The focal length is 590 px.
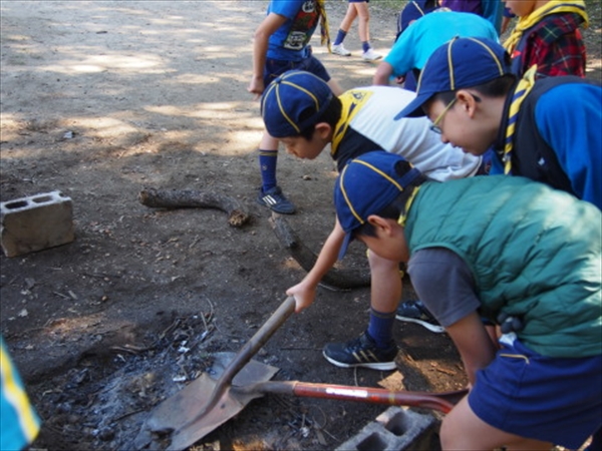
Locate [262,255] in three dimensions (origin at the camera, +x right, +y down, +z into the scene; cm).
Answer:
(-25, 19, 379)

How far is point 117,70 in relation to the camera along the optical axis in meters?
7.35

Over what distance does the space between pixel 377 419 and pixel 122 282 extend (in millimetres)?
1807

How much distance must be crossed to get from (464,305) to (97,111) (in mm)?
5116

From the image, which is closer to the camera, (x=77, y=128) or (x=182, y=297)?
(x=182, y=297)

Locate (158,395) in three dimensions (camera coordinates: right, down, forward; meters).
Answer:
(-0.66, 0.78, 2.72)

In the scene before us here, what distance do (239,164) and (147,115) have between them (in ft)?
4.81

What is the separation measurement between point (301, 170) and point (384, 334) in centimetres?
246

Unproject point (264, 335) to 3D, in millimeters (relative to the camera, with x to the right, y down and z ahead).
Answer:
(-158, 475, 2562)

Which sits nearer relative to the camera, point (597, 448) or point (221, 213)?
point (597, 448)

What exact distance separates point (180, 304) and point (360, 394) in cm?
135

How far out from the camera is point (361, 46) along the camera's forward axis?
940cm

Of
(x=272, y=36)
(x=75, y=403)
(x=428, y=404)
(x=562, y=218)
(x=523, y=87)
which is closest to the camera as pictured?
(x=562, y=218)

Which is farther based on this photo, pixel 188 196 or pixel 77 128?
pixel 77 128

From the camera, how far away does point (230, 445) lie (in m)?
2.50

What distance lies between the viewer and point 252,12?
11.3m

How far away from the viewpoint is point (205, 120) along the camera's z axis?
234 inches

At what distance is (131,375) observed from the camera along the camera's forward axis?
2830 mm

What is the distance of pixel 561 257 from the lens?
5.18 feet

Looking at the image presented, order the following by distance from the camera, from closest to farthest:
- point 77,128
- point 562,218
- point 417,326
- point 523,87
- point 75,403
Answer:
point 562,218 → point 523,87 → point 75,403 → point 417,326 → point 77,128

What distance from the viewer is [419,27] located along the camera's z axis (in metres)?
3.16

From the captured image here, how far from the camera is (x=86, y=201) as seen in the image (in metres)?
4.29

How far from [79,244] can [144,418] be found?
1.59m
